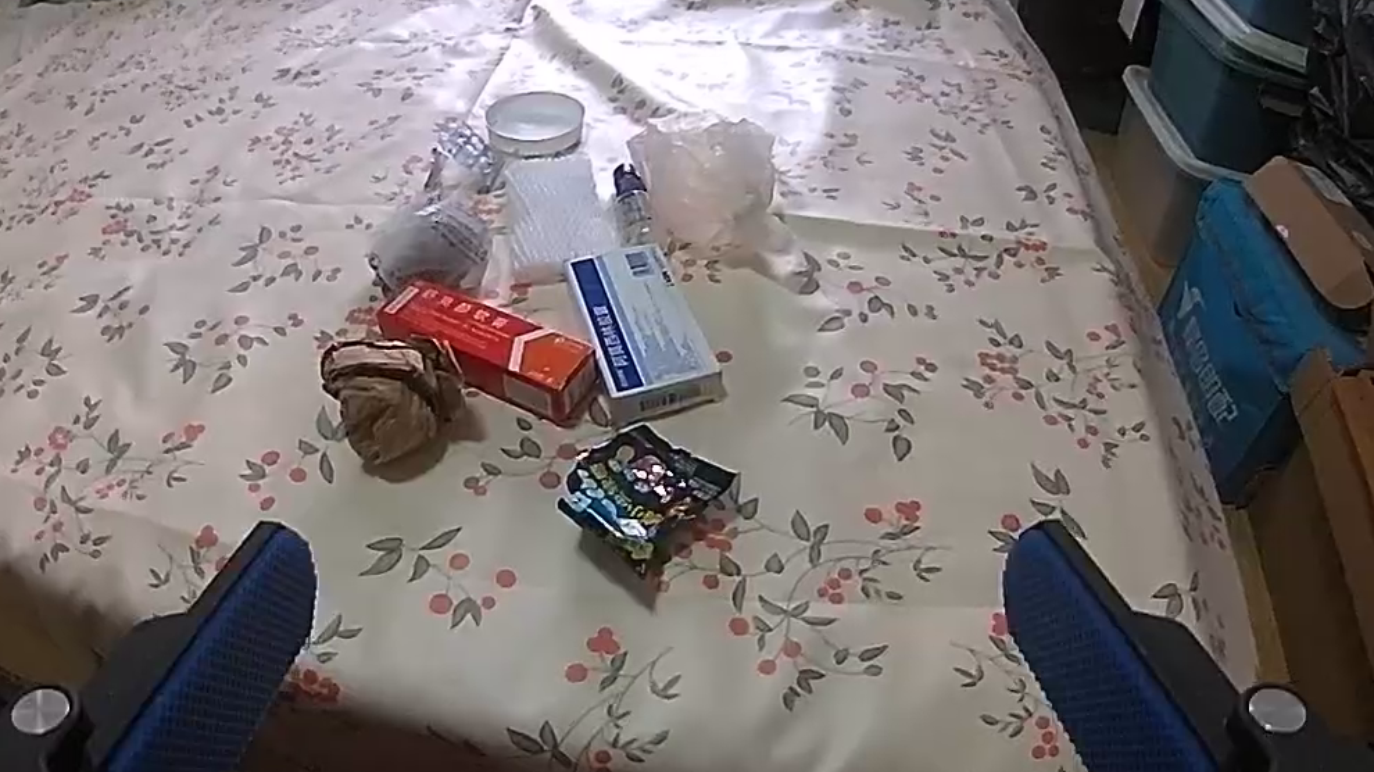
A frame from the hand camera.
Query: Adding atmospheric haze in post, where far objects fade toward gray, which of the round white lid or the crumpled brown paper ball would keep more of its original color?
Result: The crumpled brown paper ball
Query: If the image were rotated by four quarter turns, would the crumpled brown paper ball sit on the left or right?
Result: Left
Query: Moving leftward in the image from the crumpled brown paper ball, is the gripper heading away from or toward the dark snack wrapper?
Result: Away from
Query: Suppose the picture is drawn on a screen starting at its top row. Which shows up first, the crumpled brown paper ball or the round white lid?
Result: The round white lid
Query: Sweeping a ruler's edge top-to-bottom across the picture, which object does it meet first, the dark snack wrapper or the round white lid?
Result: The round white lid
